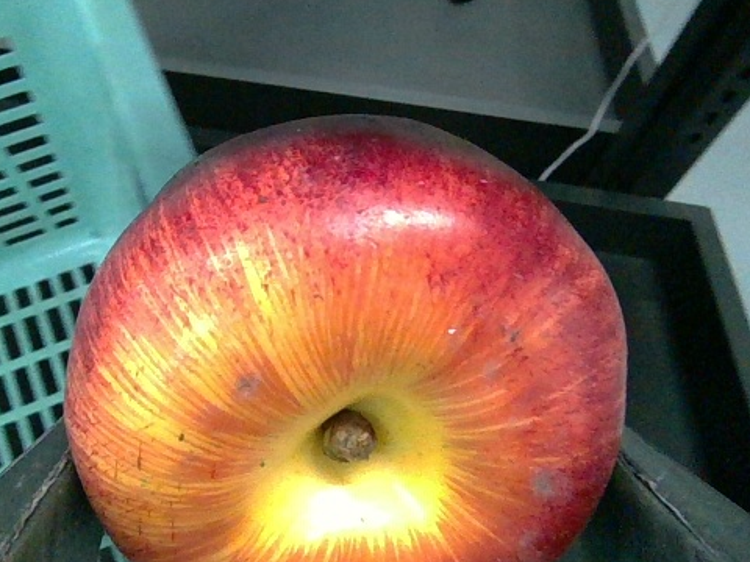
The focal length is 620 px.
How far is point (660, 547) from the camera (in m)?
0.07
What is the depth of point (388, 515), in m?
0.07
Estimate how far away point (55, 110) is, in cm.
29.4
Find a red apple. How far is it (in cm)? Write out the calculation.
Location: (349, 378)
Endpoints: (67, 379), (624, 379)
Apparent size = 624 - 67 = 557 px
Real size ≈ 6.5 cm
Distance from the camera = focal length * real size / apparent size = 620 * 6.5 / 557 = 7.2 cm
